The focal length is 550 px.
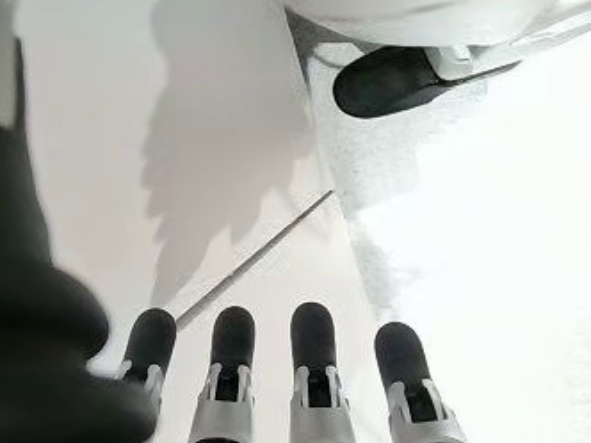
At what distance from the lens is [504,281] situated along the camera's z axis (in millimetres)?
639

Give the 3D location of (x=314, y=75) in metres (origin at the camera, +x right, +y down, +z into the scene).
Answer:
(0.020, -0.165, 0.630)

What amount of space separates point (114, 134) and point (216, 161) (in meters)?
0.097

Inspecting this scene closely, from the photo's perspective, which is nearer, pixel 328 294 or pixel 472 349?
pixel 328 294

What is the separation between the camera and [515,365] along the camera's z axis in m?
0.656

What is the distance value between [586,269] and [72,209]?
58.8cm

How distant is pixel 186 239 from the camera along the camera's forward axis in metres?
0.240

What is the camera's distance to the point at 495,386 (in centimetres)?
66.5

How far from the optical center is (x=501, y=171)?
61.7 centimetres

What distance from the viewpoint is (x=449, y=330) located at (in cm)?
66.2

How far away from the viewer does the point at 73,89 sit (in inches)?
7.33

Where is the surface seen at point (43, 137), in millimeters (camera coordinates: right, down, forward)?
(-77, -25, 165)

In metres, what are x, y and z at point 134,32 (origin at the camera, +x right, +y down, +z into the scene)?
(-0.071, -0.083, 0.240)

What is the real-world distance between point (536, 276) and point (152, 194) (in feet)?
1.716

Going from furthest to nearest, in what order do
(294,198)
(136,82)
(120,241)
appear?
1. (294,198)
2. (136,82)
3. (120,241)

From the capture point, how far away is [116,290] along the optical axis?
0.183 meters

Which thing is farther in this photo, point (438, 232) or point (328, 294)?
point (438, 232)

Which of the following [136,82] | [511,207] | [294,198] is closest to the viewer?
[136,82]

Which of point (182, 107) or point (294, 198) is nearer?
point (182, 107)

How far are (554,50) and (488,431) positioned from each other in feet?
1.389

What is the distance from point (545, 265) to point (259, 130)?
390mm

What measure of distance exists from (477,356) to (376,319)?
0.384 feet

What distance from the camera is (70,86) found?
0.605 ft
